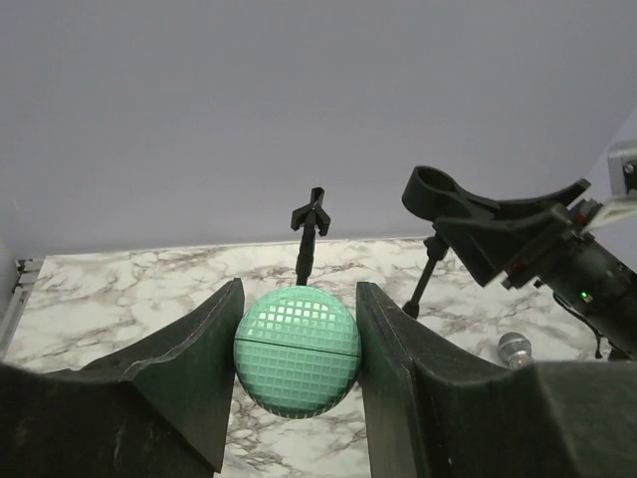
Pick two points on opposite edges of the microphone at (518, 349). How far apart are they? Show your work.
Actual size: about 4.8 cm
Opposite edges: (499, 352), (530, 348)
Size in pixels = sqrt((530 - 499)^2 + (352 - 348)^2) = 31 px
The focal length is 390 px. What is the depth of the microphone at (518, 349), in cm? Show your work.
Depth = focal length * actual size / size in pixels = 390 * 4.8 / 31 = 60.4 cm
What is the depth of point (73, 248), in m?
0.703
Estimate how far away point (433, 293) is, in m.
0.755
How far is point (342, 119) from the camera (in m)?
0.667
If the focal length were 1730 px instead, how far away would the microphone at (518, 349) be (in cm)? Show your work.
Depth = focal length * actual size / size in pixels = 1730 * 4.8 / 31 = 267.9 cm
